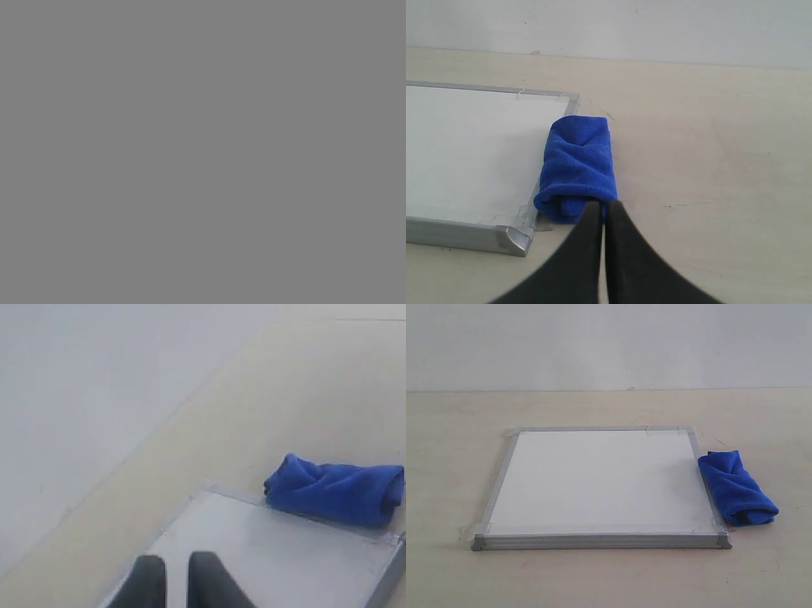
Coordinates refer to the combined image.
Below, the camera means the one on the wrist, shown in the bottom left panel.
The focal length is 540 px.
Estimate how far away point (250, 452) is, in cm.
77.5
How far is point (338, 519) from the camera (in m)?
0.622
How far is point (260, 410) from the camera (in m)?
0.842
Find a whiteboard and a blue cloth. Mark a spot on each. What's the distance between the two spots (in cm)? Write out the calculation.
Whiteboard: at (286, 572), depth ≈ 59.4 cm
Blue cloth: at (334, 489), depth ≈ 61.7 cm
Offset across the image ≈ 10.7 cm
Depth offset = 61.7 - 59.4 = 2.3 cm
Distance = sqrt(offset across the image^2 + depth offset^2) = sqrt(10.7^2 + 2.3^2) = 10.9 cm
